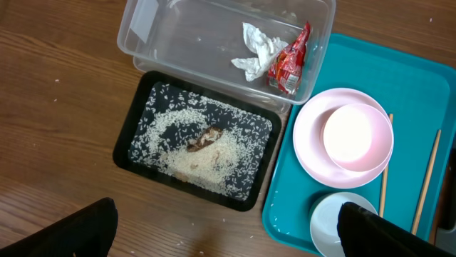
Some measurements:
Query: How far does the hand have to reach forward to get level with the white tissue, in m?
Result: 0.385
Query: What is the current distance between the fingertips and the small white bowl at 358,138, in m?
Result: 0.395
Query: Sideways, where's the white tissue compared to the fingertips, in m? Positive means right.
Result: +0.065
Query: camera image wise should i go up or down to be aiming at the white tissue
Result: up
